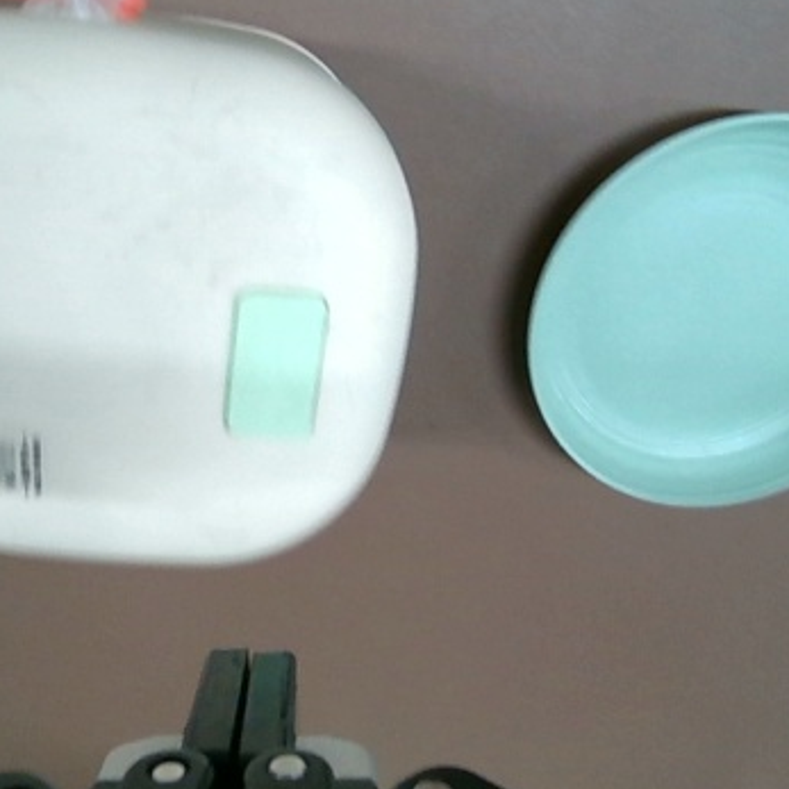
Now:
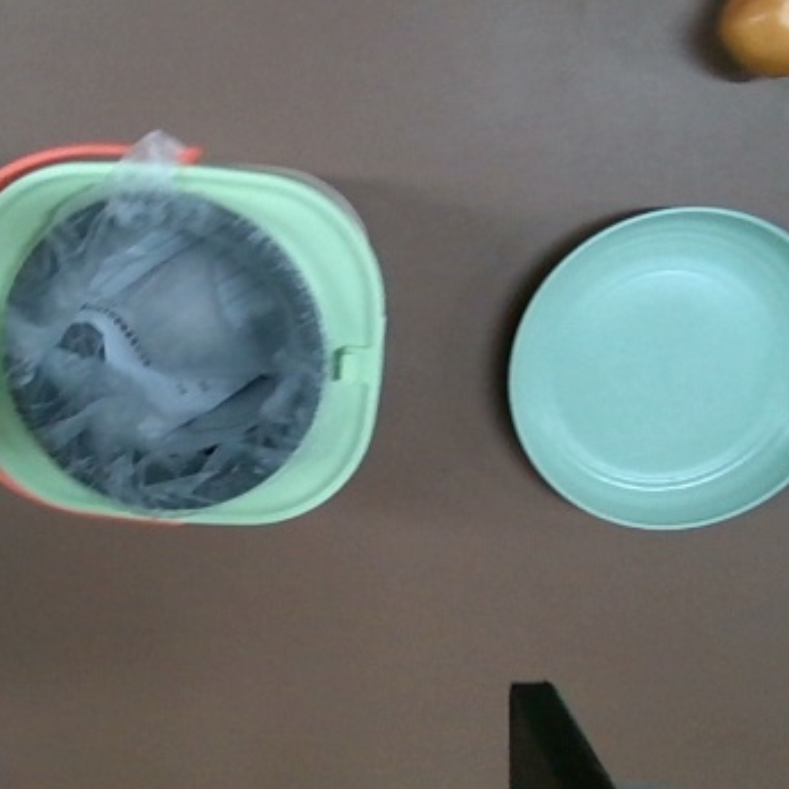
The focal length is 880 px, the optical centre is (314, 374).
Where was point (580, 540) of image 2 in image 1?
[585, 504]
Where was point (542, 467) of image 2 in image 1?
[551, 420]
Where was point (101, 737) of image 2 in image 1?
[8, 705]
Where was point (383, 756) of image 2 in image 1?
[336, 726]
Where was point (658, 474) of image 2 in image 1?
[687, 435]
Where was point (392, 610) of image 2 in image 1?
[358, 576]
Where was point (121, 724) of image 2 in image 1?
[32, 691]
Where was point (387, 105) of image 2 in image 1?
out of view
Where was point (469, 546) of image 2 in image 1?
[455, 508]
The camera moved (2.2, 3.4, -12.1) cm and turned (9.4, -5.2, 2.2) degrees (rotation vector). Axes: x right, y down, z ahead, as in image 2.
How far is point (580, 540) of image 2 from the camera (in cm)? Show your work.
Same point in image 1: (585, 504)
Lens distortion: small
Without the rotation = (585, 504) rotated by (-9.4, 5.2, -2.2) degrees = (696, 651)
Shift in x = 696 - 580 = 116 px
Pixels from centre = 696 - 314 = 382 px
Depth = (focal length · move right - pixels from centre · move ahead) / shift = (880 · 2.2 - 382 · (-12.1)) / 116 = (1936 - (-4622.2)) / 116 = 6558.2 / 116 = 56.5 cm
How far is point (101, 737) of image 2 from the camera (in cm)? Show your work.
Same point in image 1: (8, 705)
Lens distortion: small
Without the rotation = (8, 705) rotated by (-9.4, 5.2, -2.2) degrees = (91, 881)
Shift in y = 881 - 737 = 144 px
Pixels from centre = 881 - 374 = 507 px
Depth = (focal length · move down - pixels from centre · move ahead) / shift = (880 · 3.4 - 507 · (-12.1)) / 144 = (2992 - (-6134.7)) / 144 = 9126.7 / 144 = 63.4 cm
